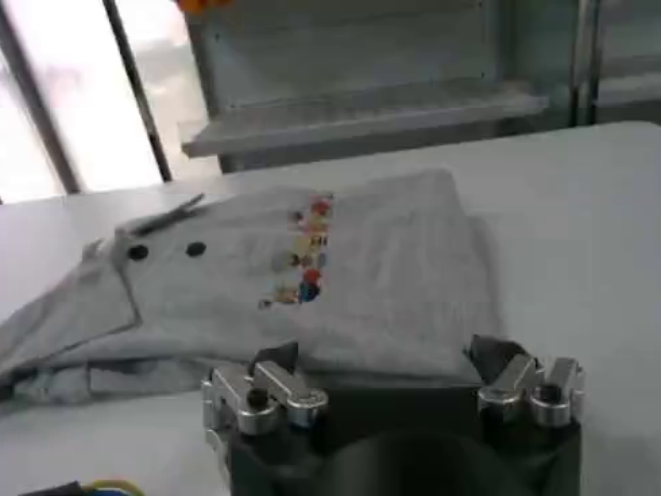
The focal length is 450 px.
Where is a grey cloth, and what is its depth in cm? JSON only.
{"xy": [165, 309], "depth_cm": 26.8}
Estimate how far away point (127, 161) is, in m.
1.703
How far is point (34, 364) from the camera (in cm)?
24.1
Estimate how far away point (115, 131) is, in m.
1.651
